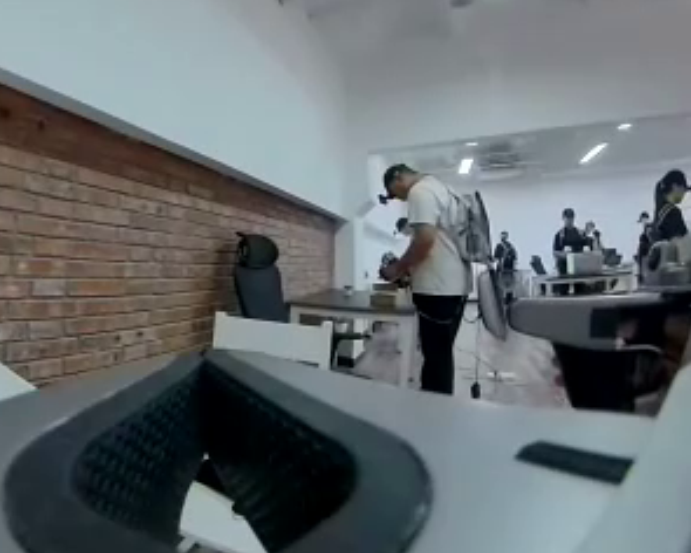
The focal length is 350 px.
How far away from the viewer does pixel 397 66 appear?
10.755ft

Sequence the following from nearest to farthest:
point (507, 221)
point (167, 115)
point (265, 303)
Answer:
point (167, 115), point (265, 303), point (507, 221)

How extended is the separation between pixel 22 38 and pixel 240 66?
1112 mm

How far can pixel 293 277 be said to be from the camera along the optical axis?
96.80 inches

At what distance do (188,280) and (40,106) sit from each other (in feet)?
2.922

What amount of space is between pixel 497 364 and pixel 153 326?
10.359ft

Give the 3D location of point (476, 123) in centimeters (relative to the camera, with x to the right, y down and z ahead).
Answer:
(126.0, -128.9, 318.0)

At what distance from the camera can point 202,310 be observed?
1477 mm

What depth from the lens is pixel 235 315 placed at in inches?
68.45

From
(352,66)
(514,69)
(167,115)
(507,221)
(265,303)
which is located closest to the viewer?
(167,115)

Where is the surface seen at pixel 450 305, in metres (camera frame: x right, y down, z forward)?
(0.589, 0.171, 2.170)

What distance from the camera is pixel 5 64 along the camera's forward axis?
1.355 feet

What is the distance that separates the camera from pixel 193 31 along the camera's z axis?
1.050 meters

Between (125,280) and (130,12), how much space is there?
898mm

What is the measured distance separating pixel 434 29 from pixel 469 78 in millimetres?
574

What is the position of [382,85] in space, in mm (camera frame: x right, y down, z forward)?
(480, -1824, 3324)

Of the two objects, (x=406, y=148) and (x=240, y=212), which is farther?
(x=406, y=148)

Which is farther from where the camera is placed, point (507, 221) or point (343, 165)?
point (507, 221)

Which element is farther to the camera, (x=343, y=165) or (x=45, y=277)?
(x=343, y=165)

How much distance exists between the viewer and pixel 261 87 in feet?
5.324

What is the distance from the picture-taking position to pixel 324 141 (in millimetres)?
2674

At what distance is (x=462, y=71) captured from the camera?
3153 mm

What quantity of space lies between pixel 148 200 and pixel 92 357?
1.873ft
